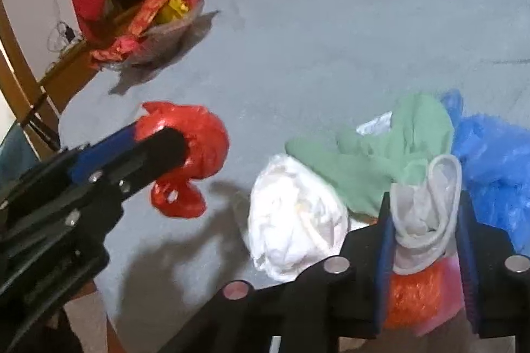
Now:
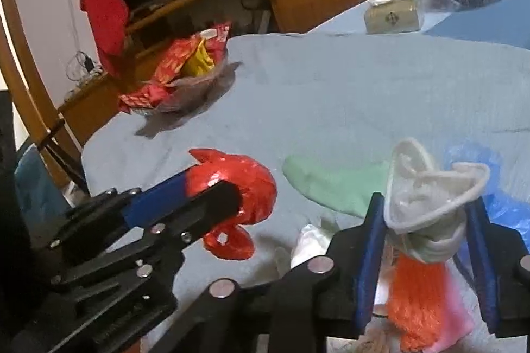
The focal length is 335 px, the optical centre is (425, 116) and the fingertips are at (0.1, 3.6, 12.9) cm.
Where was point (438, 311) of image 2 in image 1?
[429, 290]
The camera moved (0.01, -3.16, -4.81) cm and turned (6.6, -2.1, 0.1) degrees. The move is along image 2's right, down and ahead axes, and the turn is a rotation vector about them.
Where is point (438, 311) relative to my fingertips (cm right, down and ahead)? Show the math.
In image 1: (429, 290)
Lens distortion: too large to triangulate
Estimated depth ≈ 18.3 cm
Right of the camera ≈ 0.8 cm
Down from the camera ≈ 12.2 cm
From the fingertips = (right, down, depth) − fingertips = (0.8, 12.2, 18.3) − (0.1, 3.6, 12.9) = (0.7, 8.6, 5.4) cm
Would the fingertips close on that exact spot? no
